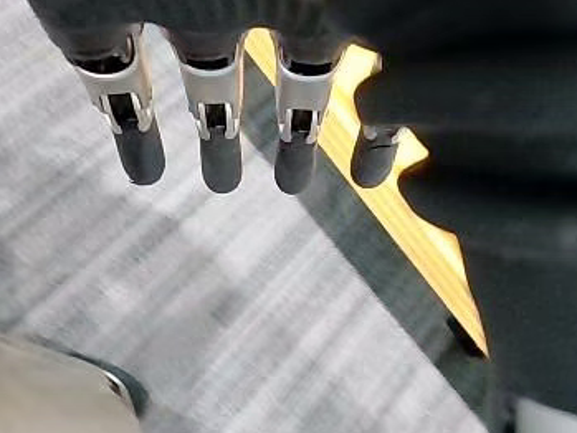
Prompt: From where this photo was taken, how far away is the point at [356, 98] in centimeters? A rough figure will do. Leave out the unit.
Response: 8

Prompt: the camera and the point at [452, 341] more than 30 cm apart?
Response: Yes

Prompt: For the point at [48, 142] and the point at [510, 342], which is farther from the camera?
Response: point at [48, 142]

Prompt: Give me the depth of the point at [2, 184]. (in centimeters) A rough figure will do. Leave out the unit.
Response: 49

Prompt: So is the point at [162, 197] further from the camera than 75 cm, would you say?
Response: No

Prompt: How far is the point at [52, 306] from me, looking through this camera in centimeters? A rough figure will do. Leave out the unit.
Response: 48

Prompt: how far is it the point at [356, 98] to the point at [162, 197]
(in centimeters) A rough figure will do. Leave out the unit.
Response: 48

